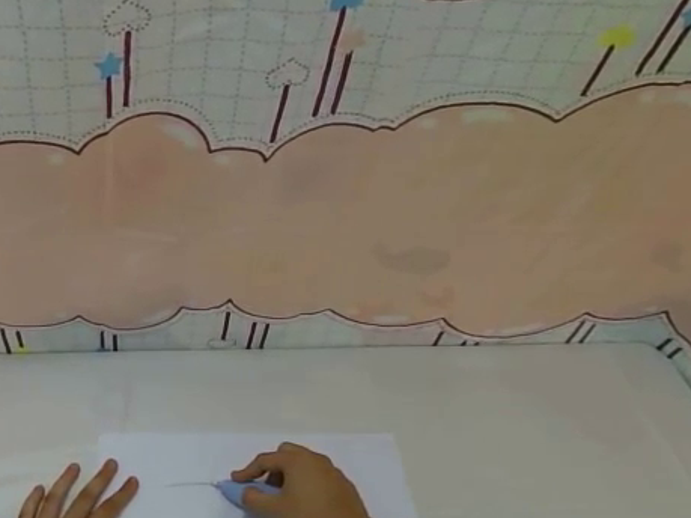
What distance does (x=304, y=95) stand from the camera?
1.781ft

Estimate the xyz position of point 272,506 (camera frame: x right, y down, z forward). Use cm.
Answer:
(-6.3, 23.2, 62.1)

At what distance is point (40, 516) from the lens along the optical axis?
0.606 m

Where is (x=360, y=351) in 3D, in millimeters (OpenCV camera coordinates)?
(14, 115, 838)

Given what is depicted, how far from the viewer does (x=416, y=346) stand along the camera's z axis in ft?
2.812

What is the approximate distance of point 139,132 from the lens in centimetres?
52.1

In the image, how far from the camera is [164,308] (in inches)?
28.58

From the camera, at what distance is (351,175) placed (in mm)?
618

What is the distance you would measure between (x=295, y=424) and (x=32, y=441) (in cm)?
26.8

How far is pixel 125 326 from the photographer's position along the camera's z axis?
2.434ft

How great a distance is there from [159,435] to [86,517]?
0.394 ft

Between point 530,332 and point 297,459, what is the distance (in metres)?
0.353

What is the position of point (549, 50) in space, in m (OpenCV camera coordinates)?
(0.144, -0.168, 0.563)

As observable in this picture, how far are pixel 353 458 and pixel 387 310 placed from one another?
0.564ft

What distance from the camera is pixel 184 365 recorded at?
0.784m

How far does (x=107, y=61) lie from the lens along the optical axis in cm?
45.3
